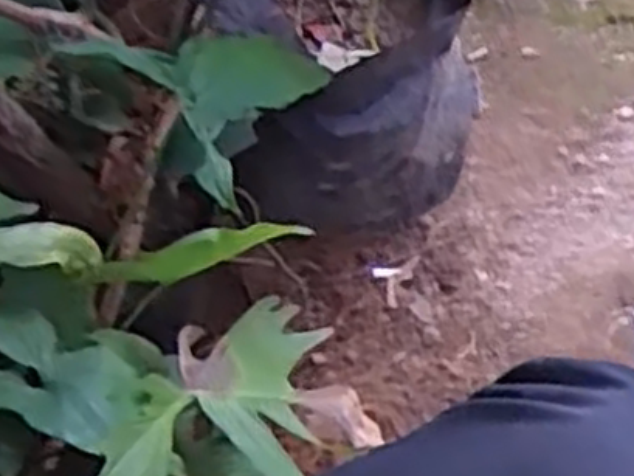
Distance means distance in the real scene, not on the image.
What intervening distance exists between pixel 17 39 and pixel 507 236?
1.627 feet

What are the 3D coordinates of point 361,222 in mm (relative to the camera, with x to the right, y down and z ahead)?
(42, -14, 1040)

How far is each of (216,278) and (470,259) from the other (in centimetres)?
23.2

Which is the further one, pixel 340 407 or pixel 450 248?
pixel 450 248

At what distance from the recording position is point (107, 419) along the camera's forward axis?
661mm

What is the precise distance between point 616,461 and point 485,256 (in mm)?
633

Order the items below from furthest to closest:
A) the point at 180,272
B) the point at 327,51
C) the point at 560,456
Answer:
the point at 327,51, the point at 180,272, the point at 560,456

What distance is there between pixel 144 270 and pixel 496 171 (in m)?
0.450

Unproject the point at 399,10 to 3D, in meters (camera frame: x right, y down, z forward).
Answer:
(0.076, -0.211, 1.028)

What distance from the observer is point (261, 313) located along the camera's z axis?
77.7cm

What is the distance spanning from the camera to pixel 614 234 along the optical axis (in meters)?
1.031

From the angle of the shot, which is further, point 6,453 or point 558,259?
point 558,259

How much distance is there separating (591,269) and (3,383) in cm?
55.0

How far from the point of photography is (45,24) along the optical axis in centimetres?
72.3

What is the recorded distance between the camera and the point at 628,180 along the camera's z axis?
1060 mm

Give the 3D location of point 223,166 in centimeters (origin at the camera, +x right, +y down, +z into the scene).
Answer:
(-5.6, -4.4, 69.6)

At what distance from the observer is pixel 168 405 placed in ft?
2.255

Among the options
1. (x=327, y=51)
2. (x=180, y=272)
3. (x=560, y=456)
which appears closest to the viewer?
(x=560, y=456)

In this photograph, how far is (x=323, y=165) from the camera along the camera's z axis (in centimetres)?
93.6

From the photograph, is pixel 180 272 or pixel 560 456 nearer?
pixel 560 456

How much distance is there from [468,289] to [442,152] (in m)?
0.126

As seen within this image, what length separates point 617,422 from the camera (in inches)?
16.02

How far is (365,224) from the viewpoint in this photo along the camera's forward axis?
104.2cm
